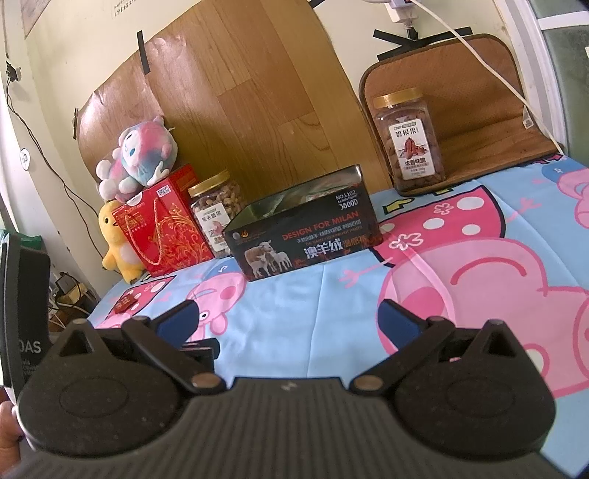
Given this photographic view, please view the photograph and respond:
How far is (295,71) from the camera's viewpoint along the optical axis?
47.8 centimetres

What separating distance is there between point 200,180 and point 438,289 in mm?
578

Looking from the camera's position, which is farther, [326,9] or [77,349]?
[326,9]

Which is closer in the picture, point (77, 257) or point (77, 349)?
point (77, 349)

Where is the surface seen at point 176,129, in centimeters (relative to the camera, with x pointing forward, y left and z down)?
(58.5, 26.3, -25.5)

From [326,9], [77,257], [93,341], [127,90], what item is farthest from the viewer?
[77,257]

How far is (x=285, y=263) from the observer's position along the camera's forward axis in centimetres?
37.2

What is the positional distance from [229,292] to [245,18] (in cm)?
52.9

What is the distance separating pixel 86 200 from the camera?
2.453ft

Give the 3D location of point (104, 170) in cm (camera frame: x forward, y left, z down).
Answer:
(53.8, 43.4, -15.7)

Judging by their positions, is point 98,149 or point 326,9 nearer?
point 326,9

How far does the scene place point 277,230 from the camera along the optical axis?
0.35m

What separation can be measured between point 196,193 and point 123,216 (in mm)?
217

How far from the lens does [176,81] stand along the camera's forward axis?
523mm

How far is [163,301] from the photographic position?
18.09 inches

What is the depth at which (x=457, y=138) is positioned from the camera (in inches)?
17.69

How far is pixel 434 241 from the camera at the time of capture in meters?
0.28

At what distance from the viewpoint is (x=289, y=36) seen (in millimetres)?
441

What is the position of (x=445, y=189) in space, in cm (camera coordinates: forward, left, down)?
(37.8, -25.1, -7.4)

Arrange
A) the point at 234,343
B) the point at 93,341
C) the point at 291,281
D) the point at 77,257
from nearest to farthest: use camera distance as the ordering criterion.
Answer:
the point at 93,341 < the point at 234,343 < the point at 291,281 < the point at 77,257

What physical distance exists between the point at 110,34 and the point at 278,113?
0.55 meters

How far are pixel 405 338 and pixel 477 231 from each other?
23.6 cm

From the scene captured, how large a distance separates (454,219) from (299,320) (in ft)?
0.74
